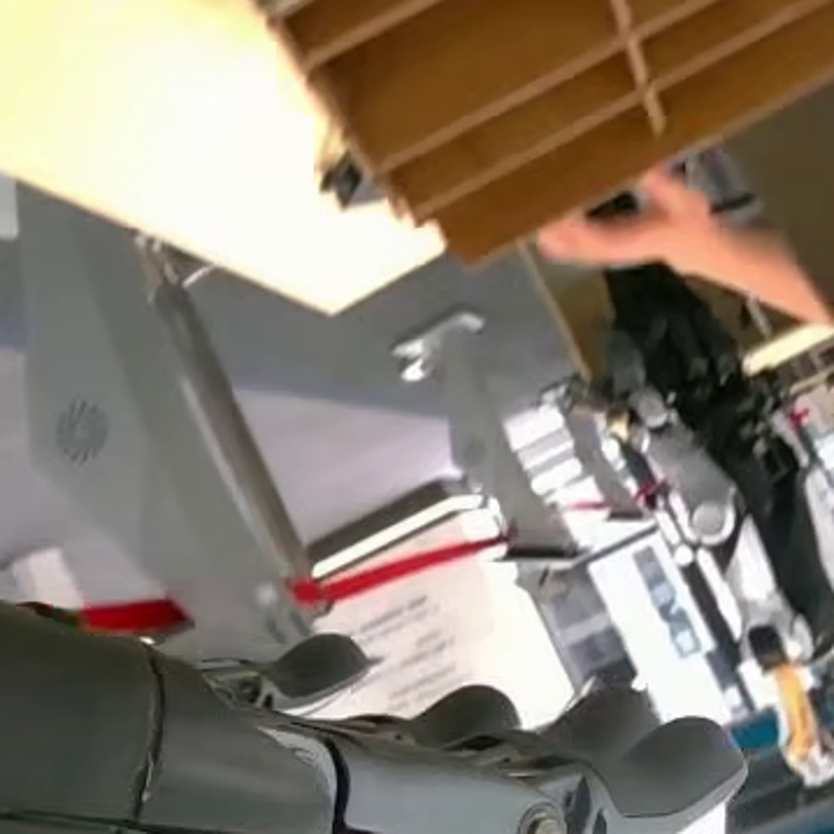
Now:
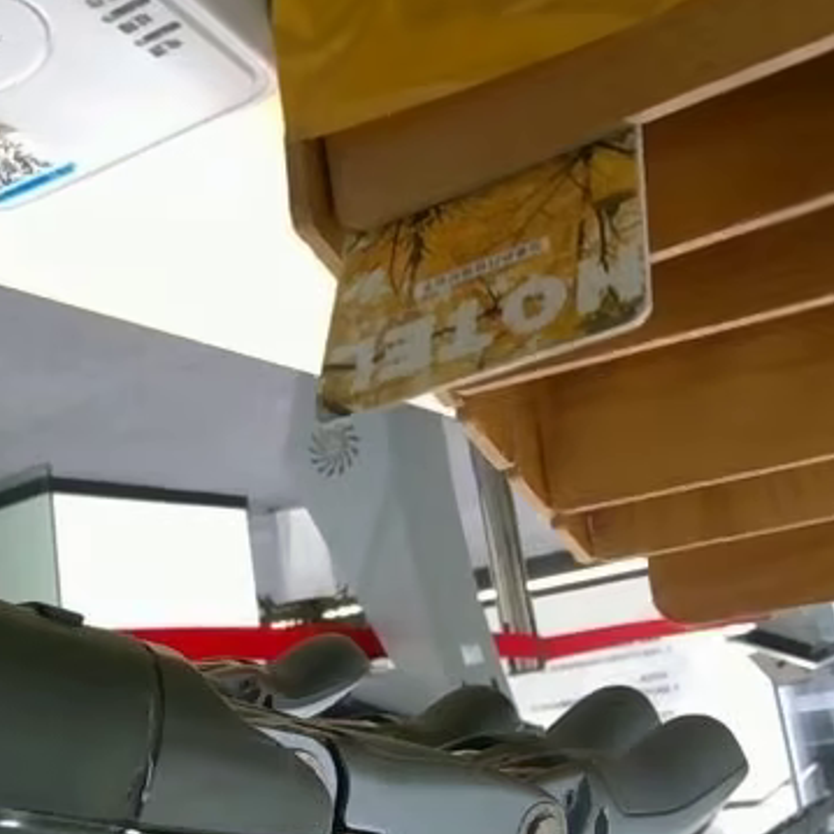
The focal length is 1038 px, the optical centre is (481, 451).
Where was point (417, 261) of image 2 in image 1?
out of view
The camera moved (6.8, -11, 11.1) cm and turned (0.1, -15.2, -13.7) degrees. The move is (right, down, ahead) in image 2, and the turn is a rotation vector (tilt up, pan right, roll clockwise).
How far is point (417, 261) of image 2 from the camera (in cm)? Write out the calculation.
Same point in image 1: out of view, so can't triangulate
Depth ≈ 17.1 cm
